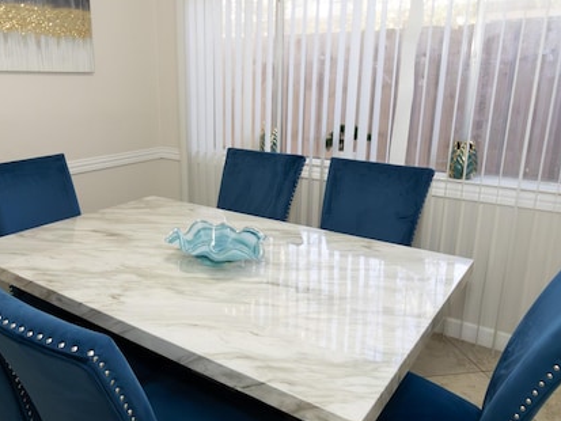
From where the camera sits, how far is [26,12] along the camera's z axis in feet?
8.38

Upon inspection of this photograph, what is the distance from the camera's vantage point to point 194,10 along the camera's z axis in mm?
3187

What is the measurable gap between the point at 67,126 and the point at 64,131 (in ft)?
0.11

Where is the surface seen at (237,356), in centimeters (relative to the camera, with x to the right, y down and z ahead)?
(-10, 34, 110)

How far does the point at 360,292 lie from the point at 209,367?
1.85 feet

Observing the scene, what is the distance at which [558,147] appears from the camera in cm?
228

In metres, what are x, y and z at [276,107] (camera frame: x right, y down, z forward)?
(-0.03, -0.64, 2.97)

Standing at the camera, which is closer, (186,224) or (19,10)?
(186,224)

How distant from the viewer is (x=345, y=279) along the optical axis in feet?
5.11

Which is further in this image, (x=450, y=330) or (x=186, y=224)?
(x=450, y=330)

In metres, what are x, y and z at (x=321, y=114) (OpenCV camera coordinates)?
(0.23, -0.56, 2.81)

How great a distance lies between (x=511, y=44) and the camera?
2258mm

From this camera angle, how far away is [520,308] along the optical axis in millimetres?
2507

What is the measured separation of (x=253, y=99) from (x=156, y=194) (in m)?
1.20

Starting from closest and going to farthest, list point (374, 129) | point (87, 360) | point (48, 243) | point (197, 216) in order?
point (87, 360) → point (48, 243) → point (197, 216) → point (374, 129)

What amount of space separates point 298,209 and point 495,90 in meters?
1.27

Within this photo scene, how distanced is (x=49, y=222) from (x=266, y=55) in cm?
162

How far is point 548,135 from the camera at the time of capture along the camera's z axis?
228 cm

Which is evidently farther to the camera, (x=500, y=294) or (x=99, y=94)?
(x=99, y=94)

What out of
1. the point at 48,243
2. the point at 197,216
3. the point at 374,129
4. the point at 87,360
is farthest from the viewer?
the point at 374,129

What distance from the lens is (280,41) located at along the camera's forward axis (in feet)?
9.48

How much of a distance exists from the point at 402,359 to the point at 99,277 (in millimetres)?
954

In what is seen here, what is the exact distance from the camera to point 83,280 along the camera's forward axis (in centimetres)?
147
